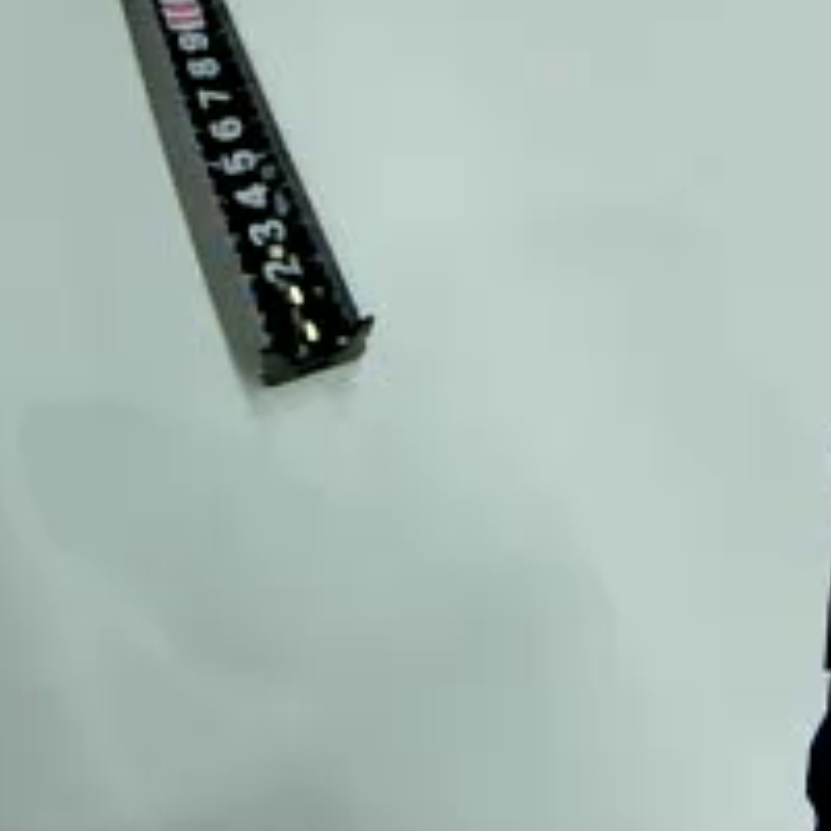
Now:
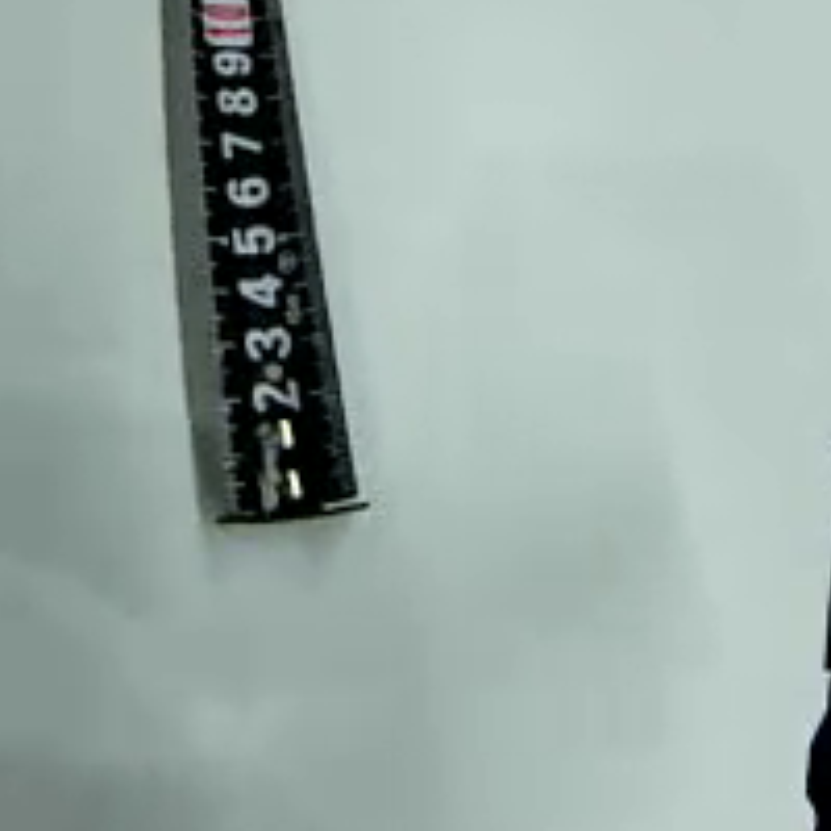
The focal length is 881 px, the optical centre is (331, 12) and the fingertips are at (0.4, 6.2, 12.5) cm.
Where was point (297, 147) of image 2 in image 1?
[273, 127]
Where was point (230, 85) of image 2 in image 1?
[205, 85]
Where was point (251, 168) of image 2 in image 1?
[238, 144]
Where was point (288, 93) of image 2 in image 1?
[255, 86]
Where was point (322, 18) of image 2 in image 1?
[263, 36]
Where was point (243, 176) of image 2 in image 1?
[232, 151]
